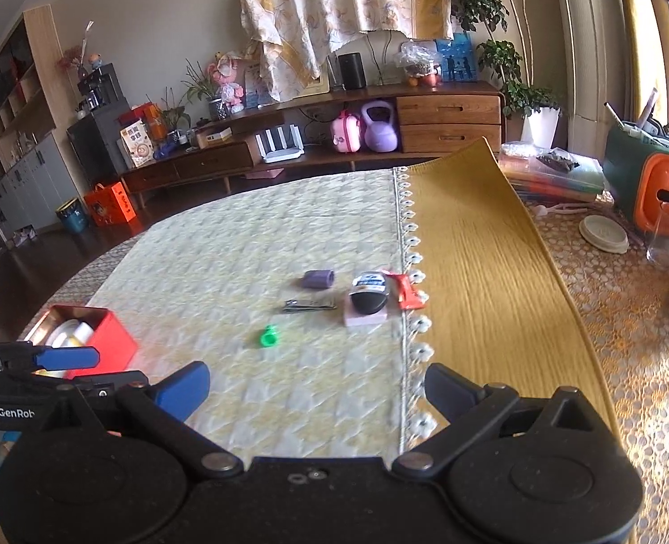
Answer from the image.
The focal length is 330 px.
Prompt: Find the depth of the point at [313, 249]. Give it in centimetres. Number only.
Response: 44.5

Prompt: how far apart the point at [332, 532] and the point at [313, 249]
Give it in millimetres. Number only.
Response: 413

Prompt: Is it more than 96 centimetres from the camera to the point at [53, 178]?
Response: yes

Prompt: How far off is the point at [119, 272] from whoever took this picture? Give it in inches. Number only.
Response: 20.5

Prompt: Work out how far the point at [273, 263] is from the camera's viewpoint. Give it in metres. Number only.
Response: 0.438

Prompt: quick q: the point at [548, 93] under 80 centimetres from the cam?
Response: no

